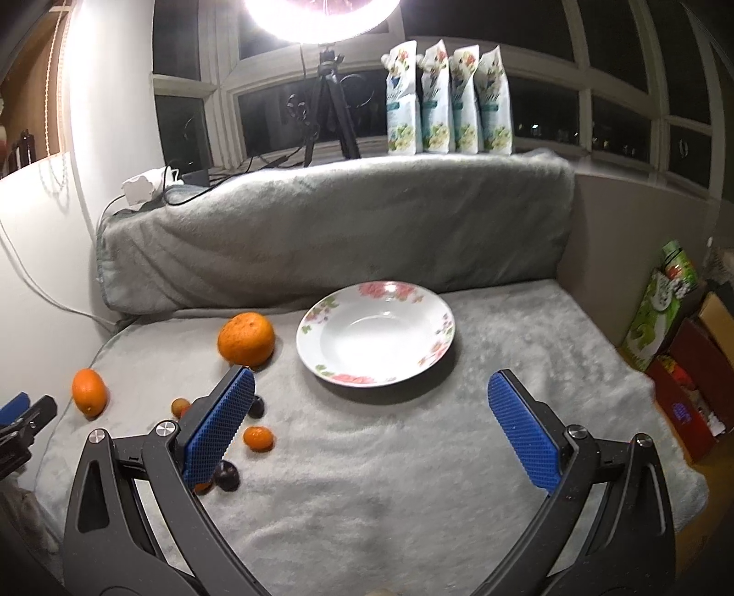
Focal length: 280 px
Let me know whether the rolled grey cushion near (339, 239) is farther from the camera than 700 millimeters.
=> No
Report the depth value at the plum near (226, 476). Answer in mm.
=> 180
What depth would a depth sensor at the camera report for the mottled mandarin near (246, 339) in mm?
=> 298
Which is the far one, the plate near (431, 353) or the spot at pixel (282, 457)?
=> plate near (431, 353)
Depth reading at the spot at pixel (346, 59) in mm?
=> 781
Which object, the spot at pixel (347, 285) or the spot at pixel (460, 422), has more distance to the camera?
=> spot at pixel (347, 285)
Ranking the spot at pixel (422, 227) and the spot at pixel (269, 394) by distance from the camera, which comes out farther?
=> spot at pixel (422, 227)
